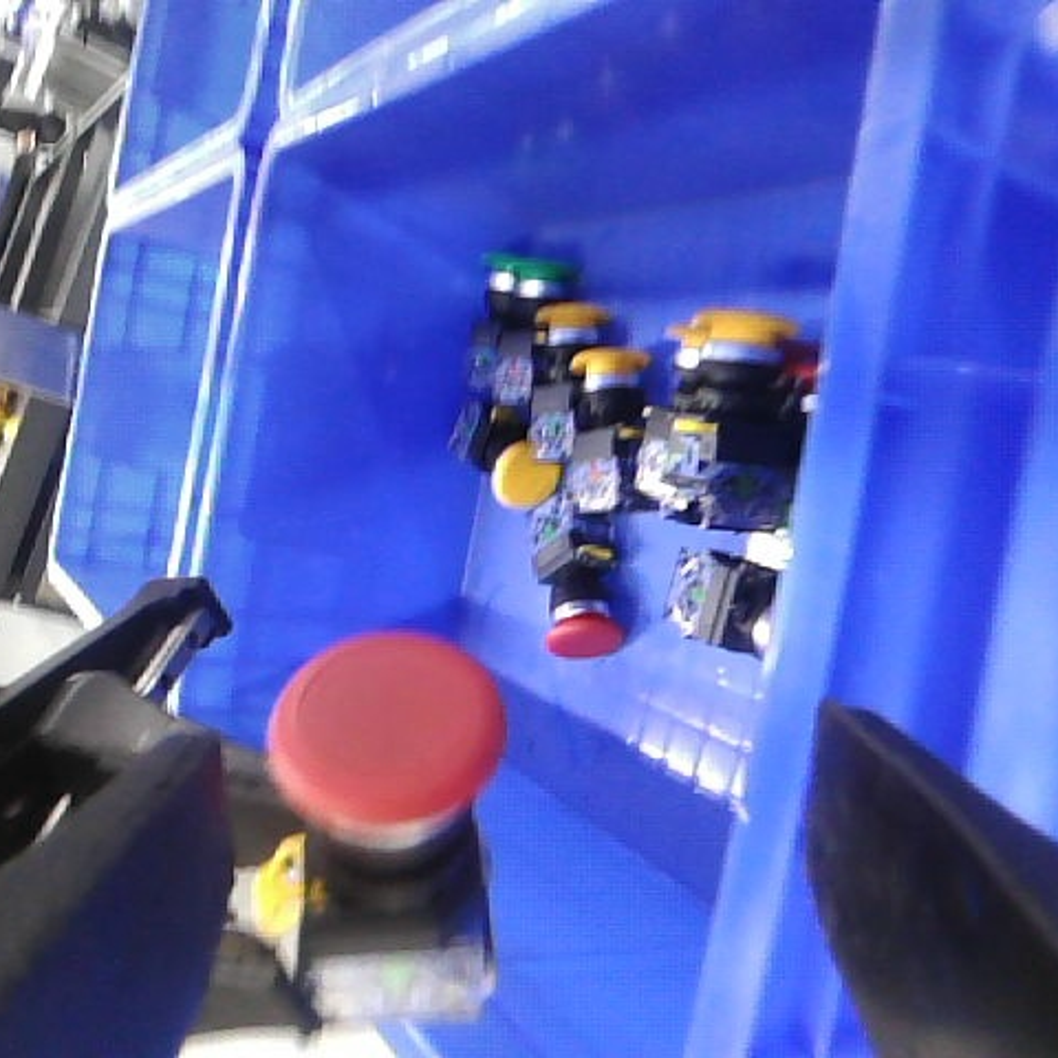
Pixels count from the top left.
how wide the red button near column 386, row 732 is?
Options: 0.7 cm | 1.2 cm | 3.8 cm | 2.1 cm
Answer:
3.8 cm
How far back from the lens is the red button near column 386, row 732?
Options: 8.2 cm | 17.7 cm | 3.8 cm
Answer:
17.7 cm
